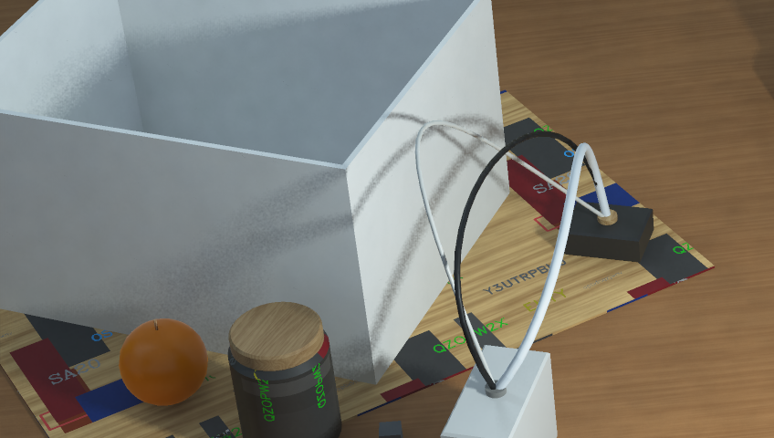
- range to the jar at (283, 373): 1.9 m
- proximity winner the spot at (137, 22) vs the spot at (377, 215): the spot at (377, 215)
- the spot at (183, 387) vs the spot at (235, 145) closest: the spot at (183, 387)
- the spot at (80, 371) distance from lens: 2.1 m
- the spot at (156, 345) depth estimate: 2.0 m
